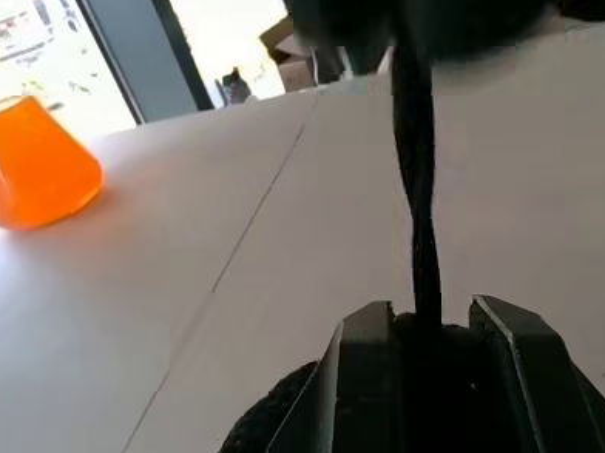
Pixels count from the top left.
Q1. Which lies at the greater depth: the surface at (340, 401) or the surface at (87, 157)?
A1. surface at (87, 157)

Q2. For this image, determine the depth of the surface at (395, 387). Give it in meters. Leave out the unit.
A2. 0.07

Q3. At what distance from the camera does the surface at (584, 396) appear in meters? Leave out the unit.
A3. 0.06

Q4. Find the depth of the surface at (51, 372). Give it in meters. Leave out the unit.
A4. 0.32

Q5. Is it more than 0.3 metres from the camera to the surface at (13, 219)? (Y/N)
A5. Y

Q6. Estimate depth: the surface at (139, 433). Give it in meters. Leave out the unit.
A6. 0.26

